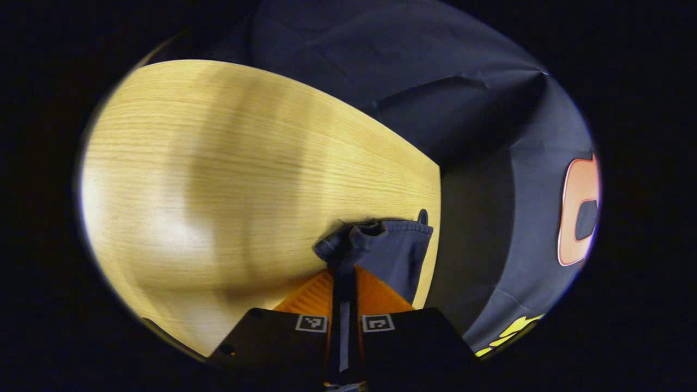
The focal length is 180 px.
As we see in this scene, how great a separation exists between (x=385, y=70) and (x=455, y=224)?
585mm

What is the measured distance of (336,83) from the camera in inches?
19.37

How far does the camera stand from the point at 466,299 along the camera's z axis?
345mm

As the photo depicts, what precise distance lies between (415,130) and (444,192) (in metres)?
0.283

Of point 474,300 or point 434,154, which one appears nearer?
point 474,300

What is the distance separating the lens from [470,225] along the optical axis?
0.401 m

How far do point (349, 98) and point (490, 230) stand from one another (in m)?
0.670

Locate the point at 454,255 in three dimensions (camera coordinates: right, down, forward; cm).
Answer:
(32.2, 19.1, 42.7)

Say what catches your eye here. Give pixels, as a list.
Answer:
- wooden table [218,179]
- dark blue jeans [392,245]

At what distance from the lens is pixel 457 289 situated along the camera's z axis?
381 millimetres

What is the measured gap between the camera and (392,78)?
0.416m

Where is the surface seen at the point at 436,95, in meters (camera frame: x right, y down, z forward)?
(0.289, -0.383, 0.413)

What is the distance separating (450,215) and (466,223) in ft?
0.210

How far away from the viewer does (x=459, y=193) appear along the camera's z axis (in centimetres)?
44.5

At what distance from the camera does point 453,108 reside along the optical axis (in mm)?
420

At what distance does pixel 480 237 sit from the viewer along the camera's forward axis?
368 mm

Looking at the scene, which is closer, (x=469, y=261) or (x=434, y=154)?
(x=469, y=261)
